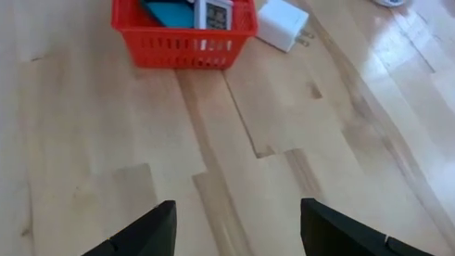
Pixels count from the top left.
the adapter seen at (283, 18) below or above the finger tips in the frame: above
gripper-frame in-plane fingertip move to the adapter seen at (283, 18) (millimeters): right by 54; up by 86
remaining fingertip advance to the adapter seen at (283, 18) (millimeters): 226
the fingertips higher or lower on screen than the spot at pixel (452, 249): higher
